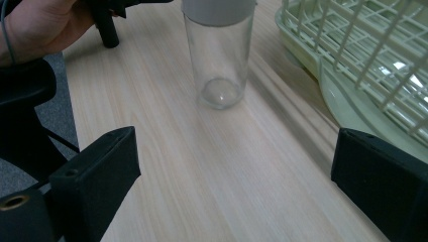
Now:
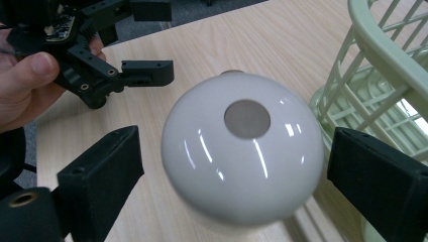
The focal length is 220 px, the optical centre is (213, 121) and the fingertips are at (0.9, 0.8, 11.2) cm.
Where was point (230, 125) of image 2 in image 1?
out of view
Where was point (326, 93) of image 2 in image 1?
[286, 7]
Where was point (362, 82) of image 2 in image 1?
[314, 5]
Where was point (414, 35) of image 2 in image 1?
out of view
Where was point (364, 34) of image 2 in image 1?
out of view
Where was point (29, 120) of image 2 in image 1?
[63, 47]
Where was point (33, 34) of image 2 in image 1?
out of view
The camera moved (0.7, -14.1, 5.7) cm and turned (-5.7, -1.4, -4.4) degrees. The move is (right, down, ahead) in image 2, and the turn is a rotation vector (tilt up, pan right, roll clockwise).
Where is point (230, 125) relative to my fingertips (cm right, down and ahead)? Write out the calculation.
In image 1: out of view, so can't triangulate
Depth ≈ 9.1 cm
Right of the camera = (x − centre x) × depth ÷ focal length = (230 − 213) × 9.1 ÷ 220 = 0.7 cm
Down from the camera = (y − centre y) × depth ÷ focal length = (125 − 121) × 9.1 ÷ 220 = 0.2 cm
Offset = (right, down, depth) − fingertips = (0.7, 0.2, 9.1) − (0.9, 0.8, 11.2) = (-0.2, -0.6, -2.1) cm
Would the fingertips close on that exact spot? maybe
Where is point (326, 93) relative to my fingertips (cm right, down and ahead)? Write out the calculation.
In image 1: (286, 7)
Lens distortion: small
Corrected for the turn = (286, 7) rotated by (5.7, 1.4, 4.4) degrees = (307, -17)
Parallax in y = -17 − 93 = -110 px
Pixels from centre = -17 − 121 = -138 px
Depth = (focal length × move down − pixels from centre × move ahead) ÷ parallax = (220 × (-14.1) − (-138) × 5.7) ÷ (-110) = (-3102 − (-786.6)) ÷ (-110) = -2315.4 ÷ (-110) = 21.0 cm
Right of the camera = (x − centre x) × depth ÷ focal length = (326 − 213) × 21.0 ÷ 220 = 10.8 cm
Down from the camera = (y − centre y) × depth ÷ focal length = (93 − 121) × 21.0 ÷ 220 = -2.7 cm
Offset = (right, down, depth) − fingertips = (10.8, -2.7, 21.0) − (0.9, 0.8, 11.2) = (9.9, -3.5, 9.8) cm
Would the fingertips close on that exact spot? no
